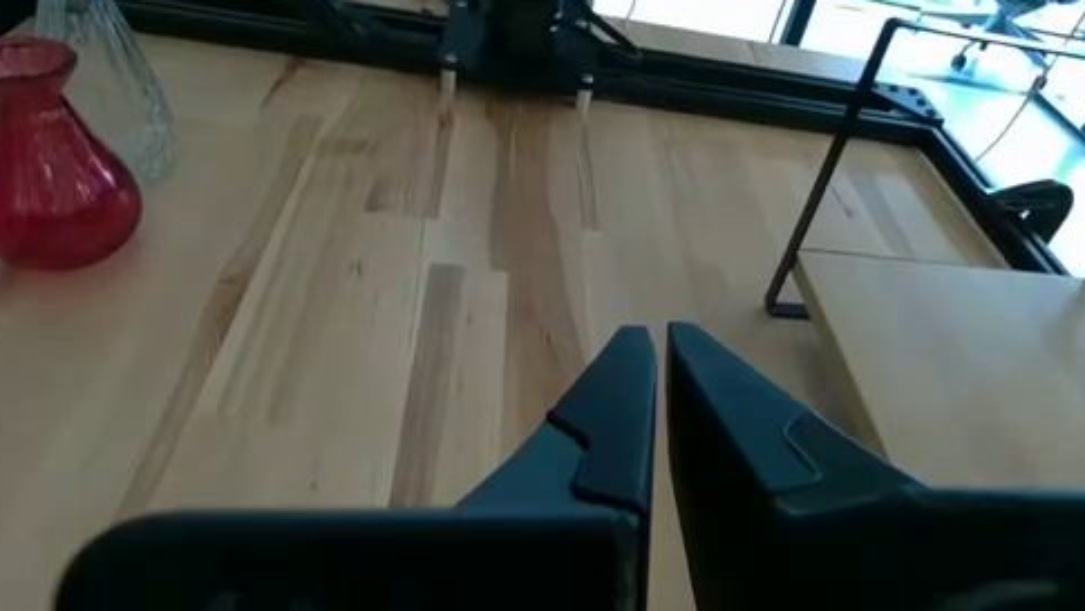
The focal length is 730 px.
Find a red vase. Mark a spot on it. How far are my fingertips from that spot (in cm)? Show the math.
Where the fingertips would meet: at (660, 355), depth ≈ 10.9 cm
Red vase: at (54, 198), depth ≈ 33.0 cm
Ahead = object depth - fingertip depth = 33.0 - 10.9 = 22.1 cm
Right of the fingertips ≈ -25.6 cm
Down from the fingertips ≈ -3.4 cm
Distance = √(ahead² + right² + down²) = √(22.1² + (-25.6)² + (-3.4)²) = 34.0 cm
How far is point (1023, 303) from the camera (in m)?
0.412
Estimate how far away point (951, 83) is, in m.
3.250
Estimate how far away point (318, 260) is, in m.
0.392
